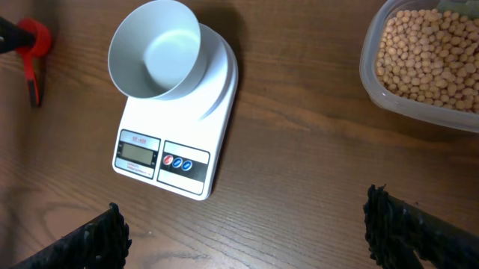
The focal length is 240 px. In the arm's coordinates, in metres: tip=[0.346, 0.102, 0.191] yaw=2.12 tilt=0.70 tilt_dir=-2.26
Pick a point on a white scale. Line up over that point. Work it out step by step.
White scale: at (172, 130)
Going straight down, the gripper lands at: (283, 200)
Offset right in the picture ≈ -0.136 m
Offset up in the picture ≈ 0.087 m
Picture right, in the arm's axes = (cos(yaw), sin(yaw)) = (cos(2.12), sin(2.12)) = (-0.522, 0.853)
Picture up, in the arm's axes = (-sin(yaw), cos(yaw)) = (-0.853, -0.522)
Move = offset right · picture right + offset up · picture up = -0.136 · (-0.522, 0.853) + 0.087 · (-0.853, -0.522) = (-0.003, -0.161) m
Goal = tip + move = (0.346, 0.102) + (-0.003, -0.161) = (0.343, -0.059) m
Length of the move = √((-0.003)² + (-0.161)²) = 0.161 m
Already lined up (within 0.02 m)? 0.161 ≥ 0.02, so no
